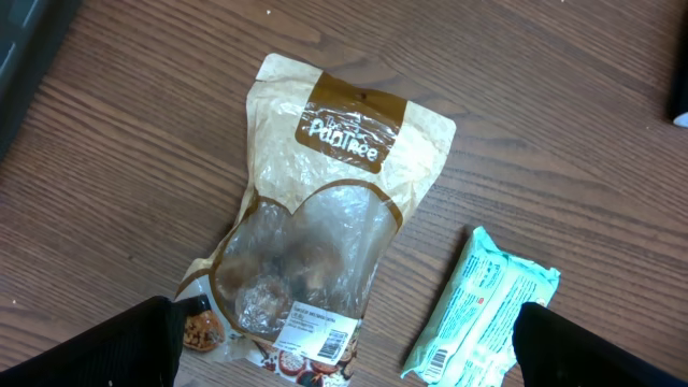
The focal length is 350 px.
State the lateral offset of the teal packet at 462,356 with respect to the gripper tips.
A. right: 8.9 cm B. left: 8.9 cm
A
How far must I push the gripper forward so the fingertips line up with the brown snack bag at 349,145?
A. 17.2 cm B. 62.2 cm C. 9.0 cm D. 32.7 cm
A
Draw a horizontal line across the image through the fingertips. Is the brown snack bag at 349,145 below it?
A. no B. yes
A
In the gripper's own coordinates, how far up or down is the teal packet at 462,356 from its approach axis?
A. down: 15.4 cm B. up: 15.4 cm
A
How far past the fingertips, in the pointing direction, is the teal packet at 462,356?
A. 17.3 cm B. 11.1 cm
B
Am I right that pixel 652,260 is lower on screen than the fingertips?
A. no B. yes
A
